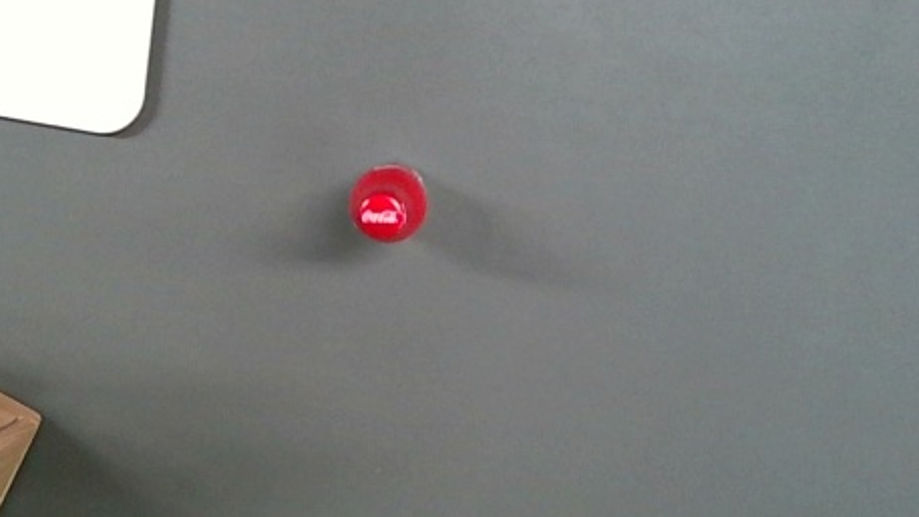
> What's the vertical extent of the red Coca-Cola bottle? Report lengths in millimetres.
155 millimetres.
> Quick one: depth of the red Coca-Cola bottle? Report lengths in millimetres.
475 millimetres.
